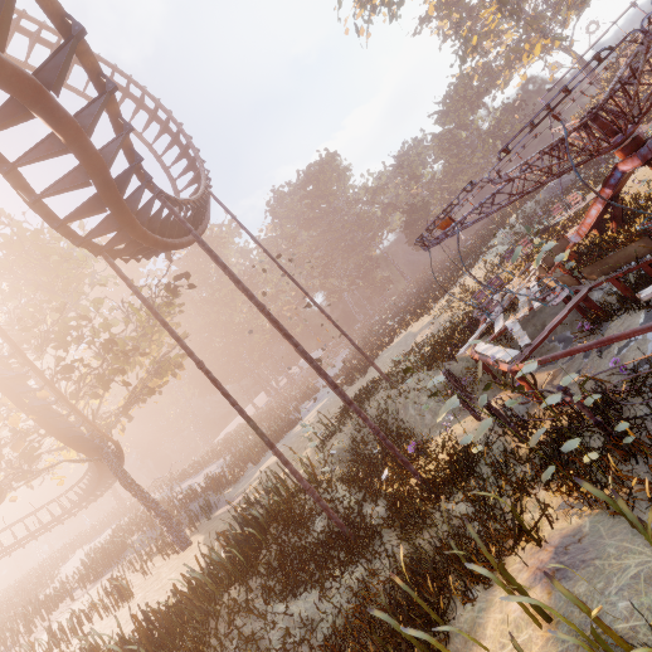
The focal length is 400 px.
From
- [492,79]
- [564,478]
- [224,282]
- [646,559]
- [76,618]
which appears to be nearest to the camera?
[646,559]

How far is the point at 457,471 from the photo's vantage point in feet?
28.5

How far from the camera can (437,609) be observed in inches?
238

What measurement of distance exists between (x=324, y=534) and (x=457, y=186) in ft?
225

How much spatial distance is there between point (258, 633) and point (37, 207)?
361 inches

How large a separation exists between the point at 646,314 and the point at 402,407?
7974mm

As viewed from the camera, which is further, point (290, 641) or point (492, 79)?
point (492, 79)

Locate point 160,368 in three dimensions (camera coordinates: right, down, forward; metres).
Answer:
(-10.13, 2.50, 23.97)

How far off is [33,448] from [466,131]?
6766 cm

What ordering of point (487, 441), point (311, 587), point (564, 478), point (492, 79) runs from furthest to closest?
point (492, 79) > point (487, 441) > point (311, 587) > point (564, 478)

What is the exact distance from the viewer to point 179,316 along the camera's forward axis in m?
65.8

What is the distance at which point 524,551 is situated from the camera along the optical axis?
234 inches

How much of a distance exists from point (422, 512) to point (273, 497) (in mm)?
4696

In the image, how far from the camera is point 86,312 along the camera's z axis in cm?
2197

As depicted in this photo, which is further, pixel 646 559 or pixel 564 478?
pixel 564 478

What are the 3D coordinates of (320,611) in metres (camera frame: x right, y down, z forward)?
(-0.15, 5.48, 8.16)

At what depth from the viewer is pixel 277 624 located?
315 inches

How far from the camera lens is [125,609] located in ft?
54.4

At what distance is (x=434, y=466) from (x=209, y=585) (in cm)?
586

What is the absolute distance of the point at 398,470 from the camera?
39.5ft

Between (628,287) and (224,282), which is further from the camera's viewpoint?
(224,282)

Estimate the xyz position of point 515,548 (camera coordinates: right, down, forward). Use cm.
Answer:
(266, 314, 618)

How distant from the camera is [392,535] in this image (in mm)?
9424
